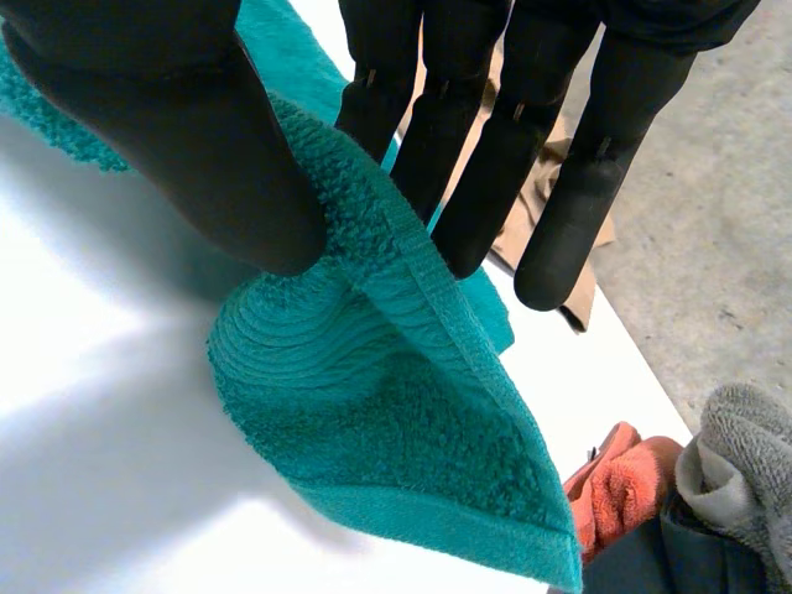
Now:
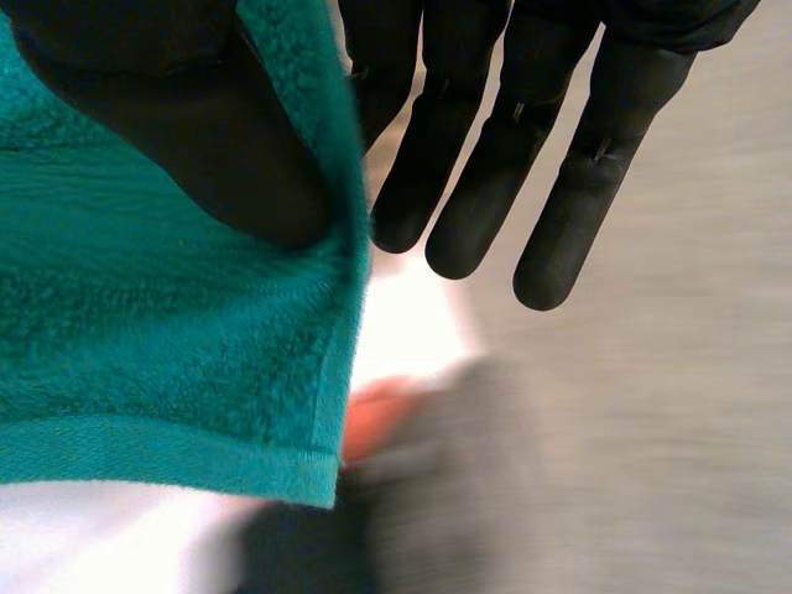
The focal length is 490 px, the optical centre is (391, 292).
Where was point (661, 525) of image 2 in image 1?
out of view
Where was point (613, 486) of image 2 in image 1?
out of view
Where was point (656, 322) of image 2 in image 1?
out of view
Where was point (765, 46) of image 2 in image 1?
out of view
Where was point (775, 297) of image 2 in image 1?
out of view
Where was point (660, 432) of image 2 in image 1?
out of view
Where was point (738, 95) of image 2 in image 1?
out of view
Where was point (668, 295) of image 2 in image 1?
out of view
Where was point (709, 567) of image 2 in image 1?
out of view
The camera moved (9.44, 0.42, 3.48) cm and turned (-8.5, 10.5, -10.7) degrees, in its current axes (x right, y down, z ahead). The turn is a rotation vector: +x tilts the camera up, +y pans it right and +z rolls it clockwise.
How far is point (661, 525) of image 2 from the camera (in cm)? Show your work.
Match in image 1: out of view, so can't triangulate
Depth by eye ≈ 51.6 cm
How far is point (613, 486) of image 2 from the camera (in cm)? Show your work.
Match in image 1: out of view, so can't triangulate
Depth by eye ≈ 53.4 cm
